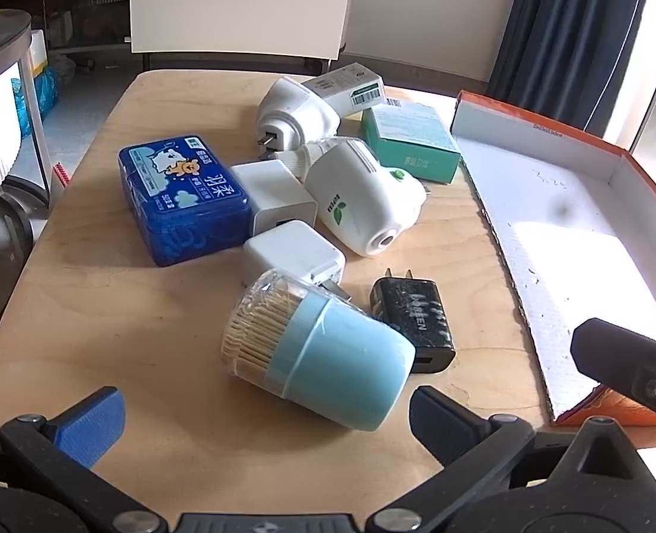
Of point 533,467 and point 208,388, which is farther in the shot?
point 208,388

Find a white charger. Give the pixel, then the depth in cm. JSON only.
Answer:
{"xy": [295, 254], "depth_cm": 18.2}

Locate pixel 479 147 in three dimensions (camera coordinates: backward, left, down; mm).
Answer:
(-409, -151, -117)

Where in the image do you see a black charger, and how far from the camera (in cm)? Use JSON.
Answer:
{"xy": [416, 324], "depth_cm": 17.4}

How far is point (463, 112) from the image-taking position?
401 mm

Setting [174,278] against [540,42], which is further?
[540,42]

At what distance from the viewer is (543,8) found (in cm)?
119.9

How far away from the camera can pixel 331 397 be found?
5.40 inches

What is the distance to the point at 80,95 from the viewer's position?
1189 millimetres

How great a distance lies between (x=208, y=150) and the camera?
227mm

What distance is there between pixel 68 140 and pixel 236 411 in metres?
1.128

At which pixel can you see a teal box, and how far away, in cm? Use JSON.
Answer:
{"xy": [410, 140], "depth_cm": 31.0}

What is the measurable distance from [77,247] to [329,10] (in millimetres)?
1079

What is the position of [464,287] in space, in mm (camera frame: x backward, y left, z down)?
(-253, -81, 12)

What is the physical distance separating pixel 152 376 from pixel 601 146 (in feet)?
1.537

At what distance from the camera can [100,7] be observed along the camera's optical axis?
1165 mm

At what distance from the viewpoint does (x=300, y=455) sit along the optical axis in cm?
14.9

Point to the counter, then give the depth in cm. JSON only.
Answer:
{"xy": [165, 407], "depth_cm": 15.2}

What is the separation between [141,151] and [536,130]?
0.369 metres

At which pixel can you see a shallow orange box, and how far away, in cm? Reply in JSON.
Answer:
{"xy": [627, 163], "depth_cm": 38.7}

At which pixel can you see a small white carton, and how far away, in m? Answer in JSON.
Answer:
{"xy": [348, 86], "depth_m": 0.315}

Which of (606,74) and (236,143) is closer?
(236,143)

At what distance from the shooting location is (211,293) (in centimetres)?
19.7
